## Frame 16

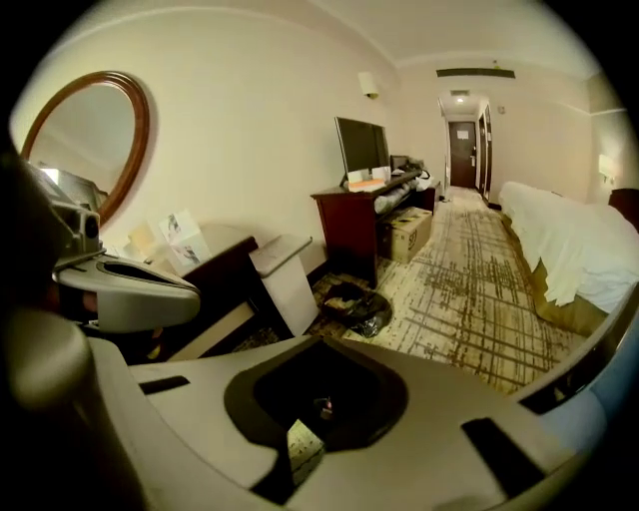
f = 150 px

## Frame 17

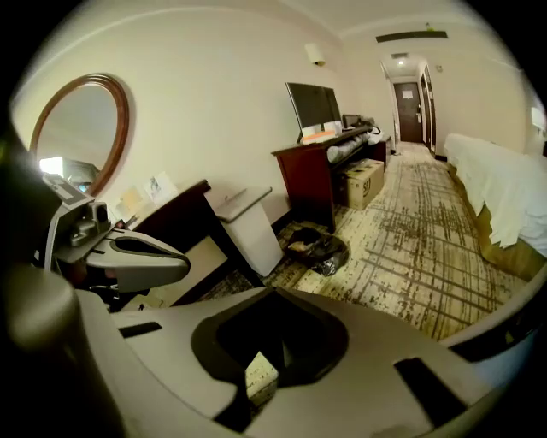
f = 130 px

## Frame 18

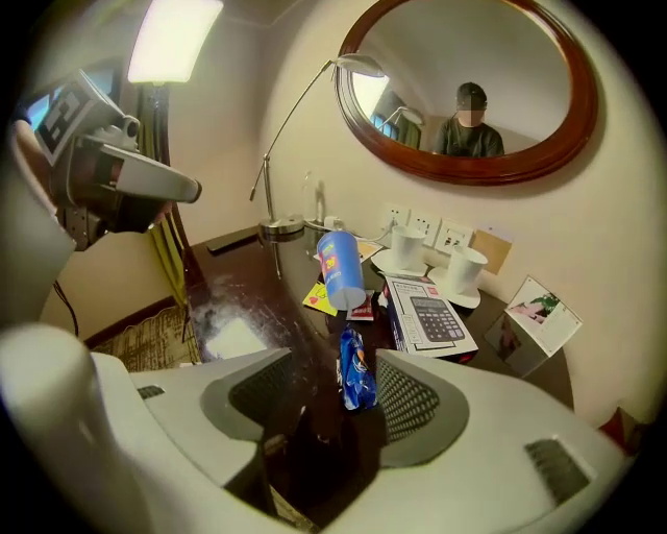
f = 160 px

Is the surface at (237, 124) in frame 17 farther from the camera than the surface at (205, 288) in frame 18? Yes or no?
yes
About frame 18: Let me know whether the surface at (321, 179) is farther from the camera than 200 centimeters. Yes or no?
no
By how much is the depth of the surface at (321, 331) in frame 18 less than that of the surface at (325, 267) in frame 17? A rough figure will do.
49 centimeters
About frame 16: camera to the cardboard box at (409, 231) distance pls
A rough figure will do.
roughly 107 centimeters
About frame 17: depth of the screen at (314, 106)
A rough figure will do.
roughly 86 centimeters
